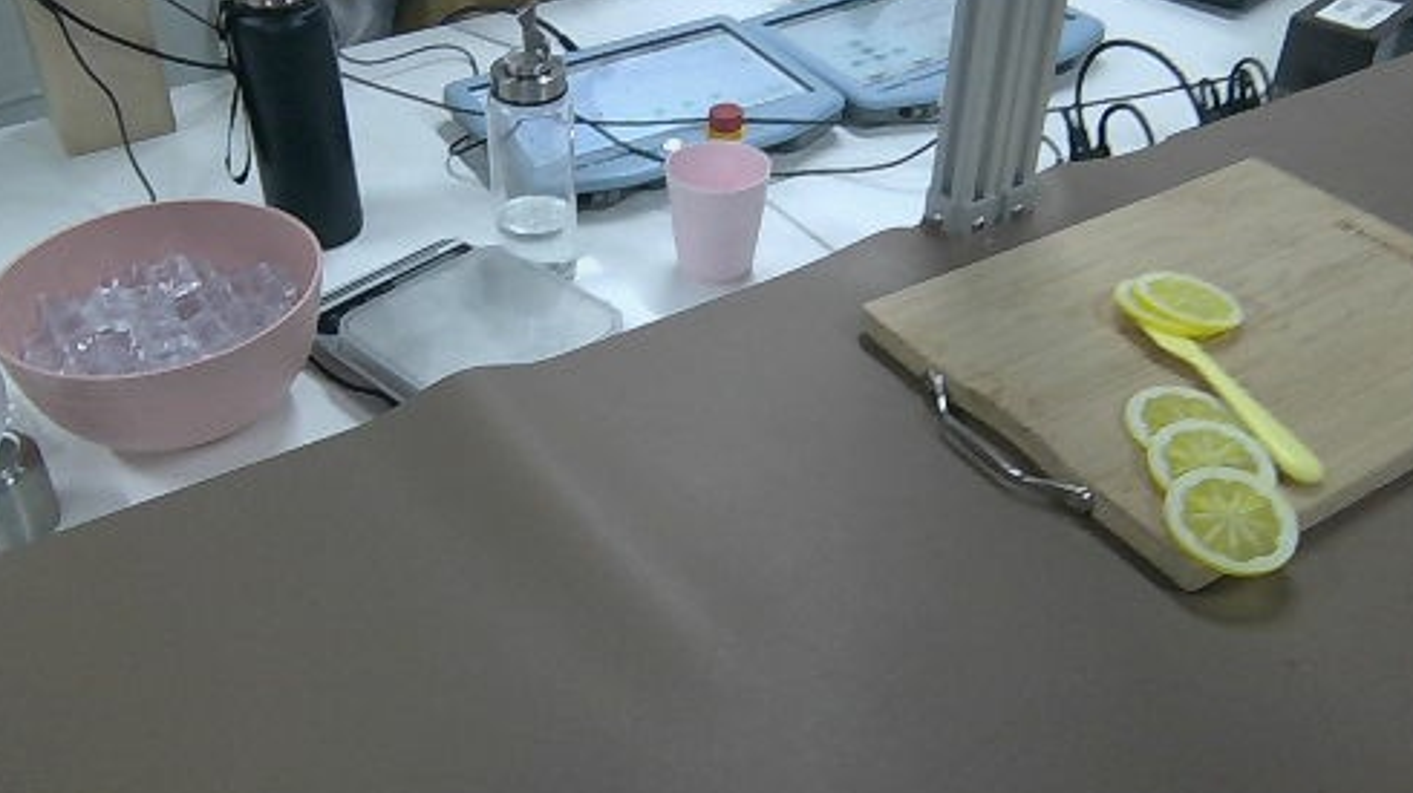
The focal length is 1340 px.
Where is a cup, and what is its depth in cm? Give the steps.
Position in the image: (713, 177)
Edge pixels: (673, 211), (762, 211)
Size in the image = 762 - 673 = 89 px
True size ~ 6.3 cm
Distance = focal length * true size / size in the image = 1340 * 6.3 / 89 = 94.9 cm
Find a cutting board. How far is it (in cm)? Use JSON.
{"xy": [1379, 344], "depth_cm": 71.4}
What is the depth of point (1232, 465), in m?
0.621
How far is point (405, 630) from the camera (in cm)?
57.6
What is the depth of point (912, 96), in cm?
116.3
